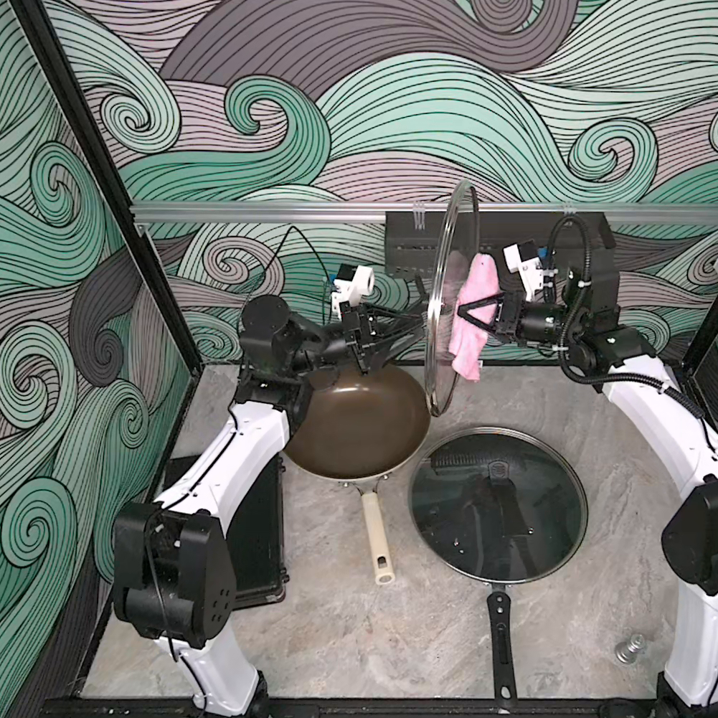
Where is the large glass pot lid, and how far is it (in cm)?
(489, 503), 88.3 cm
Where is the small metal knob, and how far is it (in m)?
(626, 652), 0.807 m
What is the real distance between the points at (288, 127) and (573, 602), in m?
0.930
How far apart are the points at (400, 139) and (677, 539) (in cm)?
74.9
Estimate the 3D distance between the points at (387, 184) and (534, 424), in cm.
56.5
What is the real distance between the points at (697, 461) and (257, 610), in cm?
70.1
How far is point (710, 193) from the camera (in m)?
0.962
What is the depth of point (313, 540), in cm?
95.3
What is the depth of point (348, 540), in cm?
95.4
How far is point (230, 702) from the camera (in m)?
0.613
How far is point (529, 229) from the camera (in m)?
0.972
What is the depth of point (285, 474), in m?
1.032
